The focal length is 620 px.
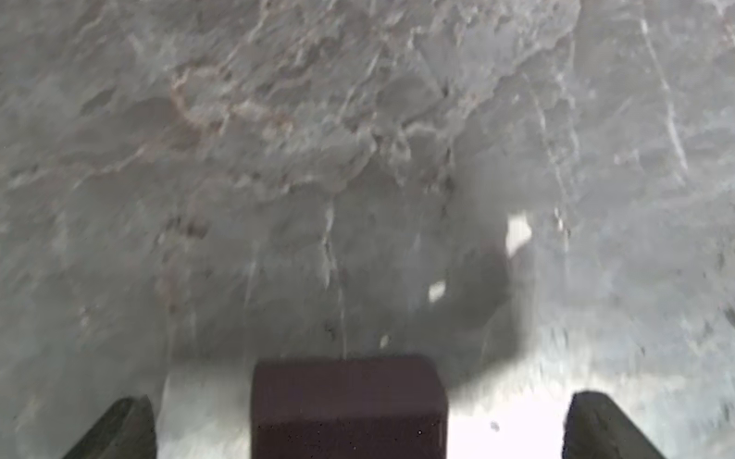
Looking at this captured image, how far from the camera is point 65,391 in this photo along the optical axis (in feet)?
0.348

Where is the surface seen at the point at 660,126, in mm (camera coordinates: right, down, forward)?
(50, -17, 106)

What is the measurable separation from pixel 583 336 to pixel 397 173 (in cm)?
4.4

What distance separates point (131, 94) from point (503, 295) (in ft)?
0.225

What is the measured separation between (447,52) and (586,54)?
2.4cm

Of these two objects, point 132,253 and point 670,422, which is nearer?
point 132,253

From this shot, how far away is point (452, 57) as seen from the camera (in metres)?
0.098

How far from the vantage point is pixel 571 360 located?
0.116m

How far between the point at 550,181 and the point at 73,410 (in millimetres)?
85

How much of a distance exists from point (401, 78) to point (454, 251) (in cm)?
2.9

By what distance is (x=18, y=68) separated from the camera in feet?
0.295

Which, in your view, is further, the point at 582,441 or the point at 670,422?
the point at 670,422

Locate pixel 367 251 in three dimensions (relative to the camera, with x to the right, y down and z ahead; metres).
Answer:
(0.000, 0.002, 0.106)

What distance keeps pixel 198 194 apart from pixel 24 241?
2.7 cm

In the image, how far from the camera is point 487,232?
0.353 ft

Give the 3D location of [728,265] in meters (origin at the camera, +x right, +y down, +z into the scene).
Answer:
(0.064, 0.005, 0.115)

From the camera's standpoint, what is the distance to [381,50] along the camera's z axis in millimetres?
96

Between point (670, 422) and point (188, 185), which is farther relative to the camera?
point (670, 422)

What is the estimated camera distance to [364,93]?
0.098 metres

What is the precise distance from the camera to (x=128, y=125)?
95 millimetres

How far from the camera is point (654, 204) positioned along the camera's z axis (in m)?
0.110
